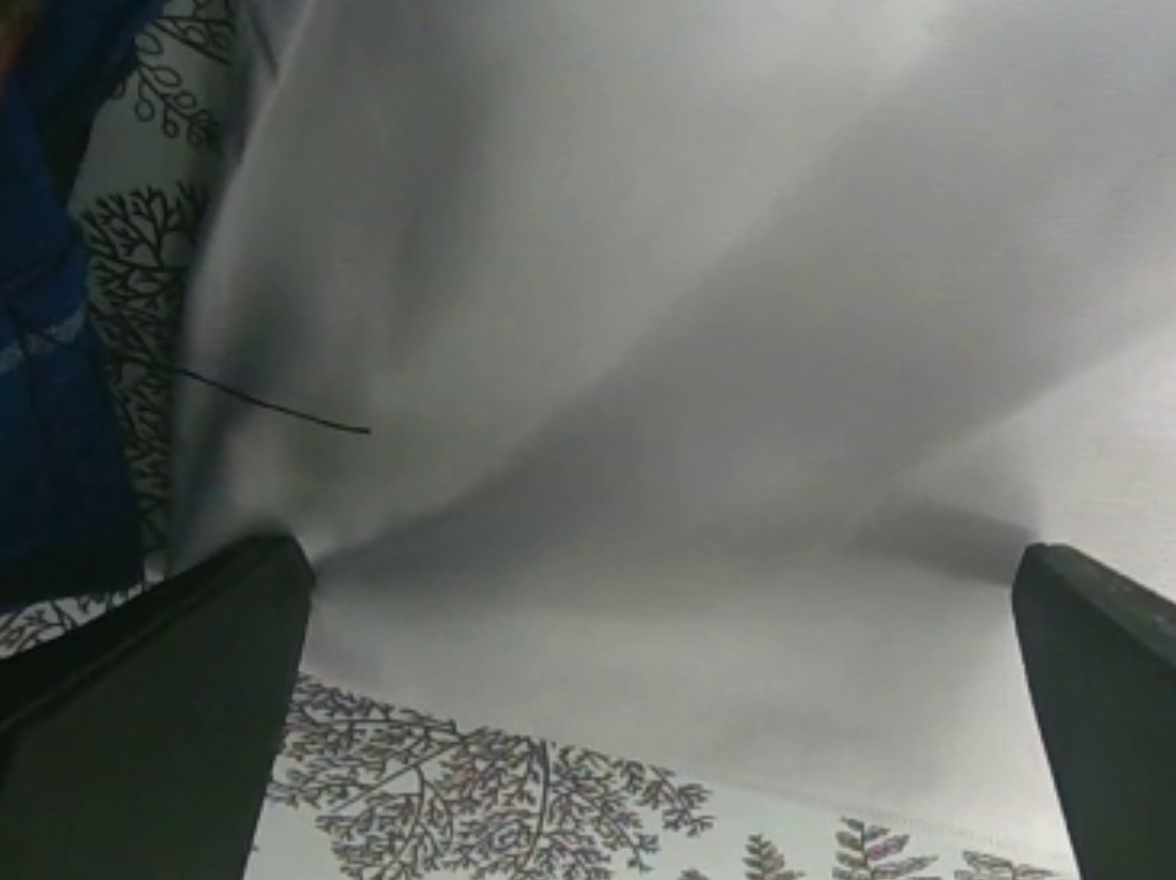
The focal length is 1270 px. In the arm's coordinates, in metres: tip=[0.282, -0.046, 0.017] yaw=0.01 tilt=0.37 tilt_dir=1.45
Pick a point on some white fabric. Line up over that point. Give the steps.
White fabric: at (882, 110)
Where the gripper would land: (656, 554)
Gap right in the image ≈ 0.023 m
Gap up in the image ≈ 0.054 m
Image right, in the arm's axes = (cos(yaw), sin(yaw)) = (cos(0.01), sin(0.01)) = (1.000, 0.010)
Image up, in the arm's axes = (-sin(yaw), cos(yaw)) = (-0.010, 1.000)
Move = gap right * image right + gap up * image up = 0.023 * (1.000, 0.010) + 0.054 * (-0.010, 1.000) = (0.022, 0.054) m
New position = tip + move = (0.282, -0.046) + (0.022, 0.054) = (0.304, 0.008) m
Distance to move = sqrt(0.022^2 + 0.054^2) = 0.058 m
Lined up to begin with (within 0.02 m)? 0.058 >= 0.02, so no
